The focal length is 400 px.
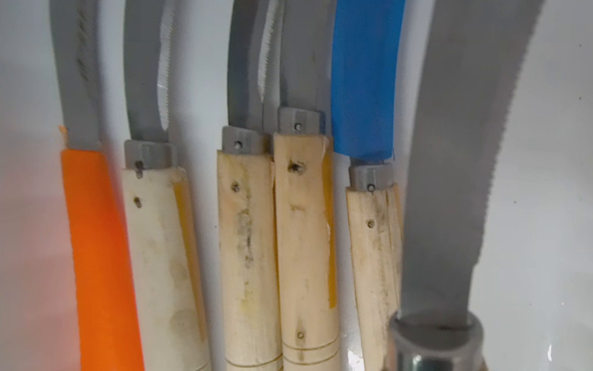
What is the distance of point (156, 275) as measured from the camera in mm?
181

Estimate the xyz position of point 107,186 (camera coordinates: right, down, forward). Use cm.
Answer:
(-7.1, 0.2, 18.7)

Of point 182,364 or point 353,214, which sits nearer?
point 353,214

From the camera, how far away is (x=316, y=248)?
0.163 metres

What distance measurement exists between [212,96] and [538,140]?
0.444ft

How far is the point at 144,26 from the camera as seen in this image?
0.181m

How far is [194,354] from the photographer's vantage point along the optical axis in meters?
0.183

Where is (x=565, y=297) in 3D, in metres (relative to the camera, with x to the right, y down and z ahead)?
(0.120, 0.046, 0.152)

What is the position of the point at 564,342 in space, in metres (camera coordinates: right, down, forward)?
(0.122, 0.067, 0.154)

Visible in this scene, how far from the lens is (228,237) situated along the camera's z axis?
0.173m

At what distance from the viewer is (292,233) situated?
0.163 meters

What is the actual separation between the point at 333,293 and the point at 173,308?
66mm

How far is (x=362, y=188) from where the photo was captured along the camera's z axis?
0.523 feet

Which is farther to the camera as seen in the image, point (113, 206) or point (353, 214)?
point (113, 206)

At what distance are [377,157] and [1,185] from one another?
5.24 inches

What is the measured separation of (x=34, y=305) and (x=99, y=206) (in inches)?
1.64

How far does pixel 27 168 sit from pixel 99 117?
0.099 ft

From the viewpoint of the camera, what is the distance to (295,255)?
16.3 cm

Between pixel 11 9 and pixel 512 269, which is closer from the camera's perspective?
pixel 512 269

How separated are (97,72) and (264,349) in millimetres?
120

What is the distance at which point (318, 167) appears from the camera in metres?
0.161
